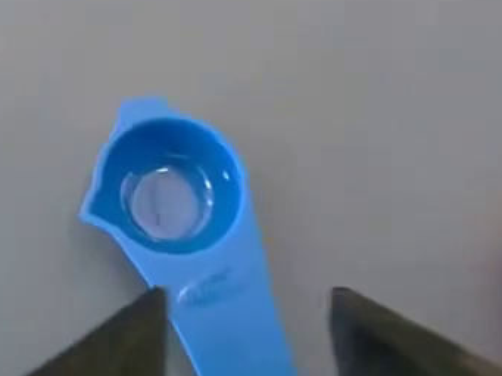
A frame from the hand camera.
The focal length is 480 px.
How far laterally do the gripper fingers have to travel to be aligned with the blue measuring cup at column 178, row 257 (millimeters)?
About 20 mm to the left, I think.
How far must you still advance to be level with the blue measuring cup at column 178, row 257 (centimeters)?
That'd be 5 cm.
